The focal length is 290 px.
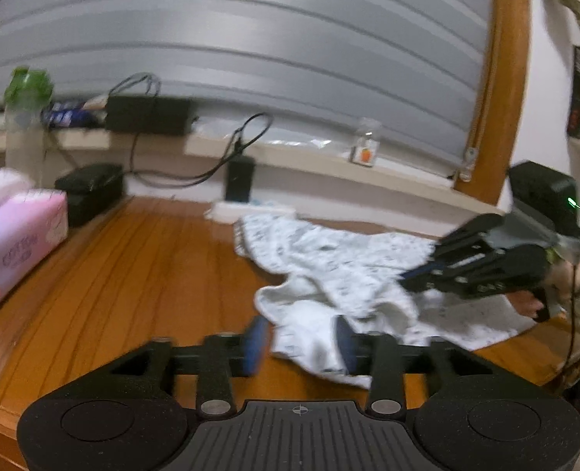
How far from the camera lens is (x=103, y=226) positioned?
0.325 meters

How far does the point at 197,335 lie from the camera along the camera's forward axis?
0.202 meters

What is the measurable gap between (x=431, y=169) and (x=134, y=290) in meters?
0.698

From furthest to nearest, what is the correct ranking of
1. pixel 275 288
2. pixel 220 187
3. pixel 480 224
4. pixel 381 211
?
pixel 381 211, pixel 220 187, pixel 480 224, pixel 275 288

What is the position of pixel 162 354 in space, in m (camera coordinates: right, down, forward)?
(-0.041, 0.037, 0.079)

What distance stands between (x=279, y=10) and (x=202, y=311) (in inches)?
21.54

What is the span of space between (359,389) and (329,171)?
370mm

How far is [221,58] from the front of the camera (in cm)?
46.3

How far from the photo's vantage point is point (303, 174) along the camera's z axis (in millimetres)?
515

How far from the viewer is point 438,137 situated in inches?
23.98

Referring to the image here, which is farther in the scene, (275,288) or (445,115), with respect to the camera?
(445,115)

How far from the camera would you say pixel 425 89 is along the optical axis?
0.552 m

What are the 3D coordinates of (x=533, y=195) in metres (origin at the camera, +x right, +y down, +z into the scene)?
(0.226, -0.040, 0.195)

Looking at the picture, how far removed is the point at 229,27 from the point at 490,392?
1.995 ft

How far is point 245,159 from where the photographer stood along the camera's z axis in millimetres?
409

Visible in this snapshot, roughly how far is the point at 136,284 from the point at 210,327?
0.089m

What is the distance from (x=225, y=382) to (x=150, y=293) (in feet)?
0.654

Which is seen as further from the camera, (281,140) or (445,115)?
(445,115)

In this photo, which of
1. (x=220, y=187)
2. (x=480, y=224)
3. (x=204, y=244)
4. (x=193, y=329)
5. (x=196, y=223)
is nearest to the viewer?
(x=193, y=329)

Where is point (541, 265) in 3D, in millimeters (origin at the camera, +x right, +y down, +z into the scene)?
(207, 22, 170)

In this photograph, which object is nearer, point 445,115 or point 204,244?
point 204,244

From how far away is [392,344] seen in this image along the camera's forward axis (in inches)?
3.78

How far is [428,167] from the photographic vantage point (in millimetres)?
658
